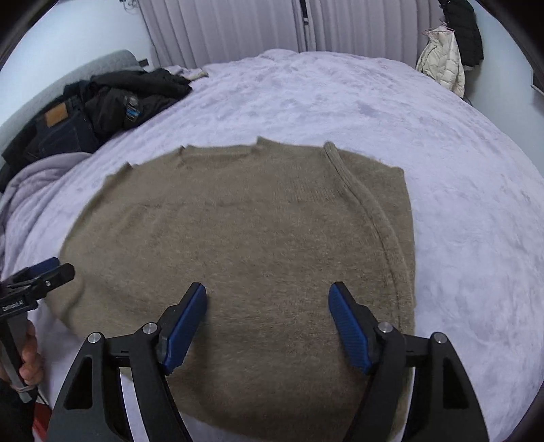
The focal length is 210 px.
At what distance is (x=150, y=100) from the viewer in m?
0.476

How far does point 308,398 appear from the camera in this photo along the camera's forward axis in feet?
0.293

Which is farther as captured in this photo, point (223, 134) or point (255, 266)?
point (223, 134)

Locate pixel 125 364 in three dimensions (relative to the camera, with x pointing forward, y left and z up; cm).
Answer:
(5.7, 5.7, -5.3)

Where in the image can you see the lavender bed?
(459, 170)

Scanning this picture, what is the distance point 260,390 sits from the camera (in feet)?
0.314

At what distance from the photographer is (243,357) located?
4.35 inches

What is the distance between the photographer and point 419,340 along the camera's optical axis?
6.2 cm

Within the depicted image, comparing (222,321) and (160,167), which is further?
(160,167)

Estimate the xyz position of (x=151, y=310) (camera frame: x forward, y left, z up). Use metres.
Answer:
(0.135, 0.088, -0.060)

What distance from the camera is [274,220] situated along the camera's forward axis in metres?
0.178

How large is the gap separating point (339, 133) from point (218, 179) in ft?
0.590

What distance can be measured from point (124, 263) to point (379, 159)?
0.304 m

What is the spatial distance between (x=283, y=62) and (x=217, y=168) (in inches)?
31.25

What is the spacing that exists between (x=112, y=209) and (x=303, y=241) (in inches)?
10.37

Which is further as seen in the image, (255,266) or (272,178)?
(272,178)

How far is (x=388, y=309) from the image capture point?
110 millimetres

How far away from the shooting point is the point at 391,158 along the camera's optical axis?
0.215 metres
